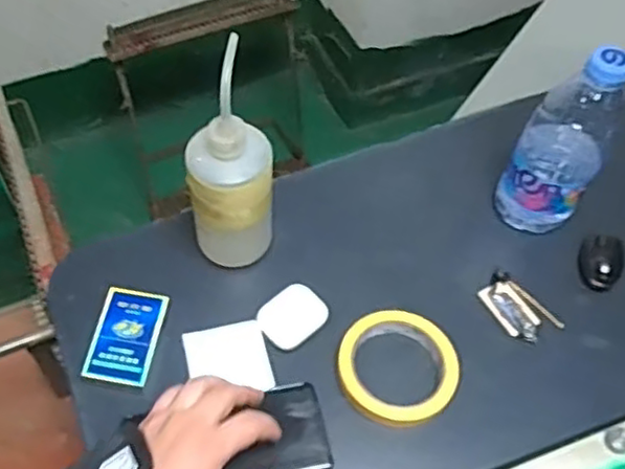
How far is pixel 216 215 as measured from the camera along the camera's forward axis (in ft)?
1.960

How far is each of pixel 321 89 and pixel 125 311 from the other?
1460 mm

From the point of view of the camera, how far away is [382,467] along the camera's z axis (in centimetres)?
59.9

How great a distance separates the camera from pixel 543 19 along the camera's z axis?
993mm

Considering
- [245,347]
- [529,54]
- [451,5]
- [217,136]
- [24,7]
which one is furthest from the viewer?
[451,5]

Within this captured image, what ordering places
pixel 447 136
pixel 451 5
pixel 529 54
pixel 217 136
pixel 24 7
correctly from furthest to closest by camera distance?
pixel 451 5
pixel 24 7
pixel 529 54
pixel 447 136
pixel 217 136

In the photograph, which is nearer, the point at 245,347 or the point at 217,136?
the point at 217,136

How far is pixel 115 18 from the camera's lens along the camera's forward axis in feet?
5.154

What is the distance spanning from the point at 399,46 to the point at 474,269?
3.694 ft

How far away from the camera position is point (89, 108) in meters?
1.772

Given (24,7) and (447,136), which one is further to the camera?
(24,7)

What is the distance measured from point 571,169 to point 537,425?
0.225 meters

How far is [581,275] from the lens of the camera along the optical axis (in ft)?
2.285

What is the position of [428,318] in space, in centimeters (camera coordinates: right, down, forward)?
(10.1, 7.5, 64.7)

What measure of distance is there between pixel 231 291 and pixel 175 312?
59mm

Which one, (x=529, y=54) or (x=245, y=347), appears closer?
(x=245, y=347)

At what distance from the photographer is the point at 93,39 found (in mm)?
1611

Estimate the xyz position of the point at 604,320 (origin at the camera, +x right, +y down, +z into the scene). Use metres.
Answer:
(0.260, 0.078, 0.678)

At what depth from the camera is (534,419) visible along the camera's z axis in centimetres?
61.5

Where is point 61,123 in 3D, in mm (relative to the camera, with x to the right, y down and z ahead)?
(-635, -282, 1703)

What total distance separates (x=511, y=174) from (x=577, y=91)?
4.03 inches

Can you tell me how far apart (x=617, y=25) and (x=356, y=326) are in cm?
54.7

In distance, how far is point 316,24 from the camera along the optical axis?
1901 millimetres
